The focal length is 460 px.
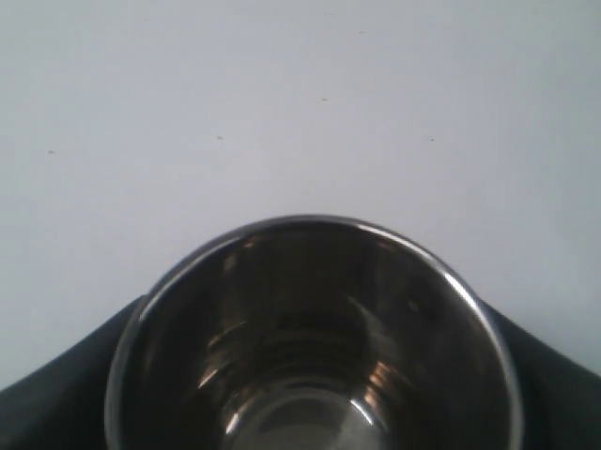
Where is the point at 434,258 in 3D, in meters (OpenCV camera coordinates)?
(0.054, 0.021, 0.184)

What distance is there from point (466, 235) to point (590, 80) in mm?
149

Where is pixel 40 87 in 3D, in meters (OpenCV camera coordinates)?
(-0.130, -0.059, 0.235)

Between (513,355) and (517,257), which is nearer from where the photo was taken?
(513,355)

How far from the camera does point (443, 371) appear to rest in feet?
0.363

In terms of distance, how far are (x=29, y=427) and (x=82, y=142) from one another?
17.4 centimetres

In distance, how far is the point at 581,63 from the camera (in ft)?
0.923

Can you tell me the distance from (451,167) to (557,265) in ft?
0.204

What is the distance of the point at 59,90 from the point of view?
0.770 feet

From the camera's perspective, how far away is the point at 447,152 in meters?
0.228

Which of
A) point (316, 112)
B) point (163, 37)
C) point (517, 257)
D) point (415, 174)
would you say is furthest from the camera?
point (163, 37)

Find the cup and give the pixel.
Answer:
[310, 356]

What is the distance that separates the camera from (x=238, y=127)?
0.746ft

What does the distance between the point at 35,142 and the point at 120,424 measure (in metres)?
0.164

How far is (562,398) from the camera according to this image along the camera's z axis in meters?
0.071

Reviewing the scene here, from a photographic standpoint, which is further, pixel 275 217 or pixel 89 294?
pixel 275 217

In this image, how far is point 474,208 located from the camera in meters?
0.207

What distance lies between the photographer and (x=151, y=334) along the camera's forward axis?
0.106 m
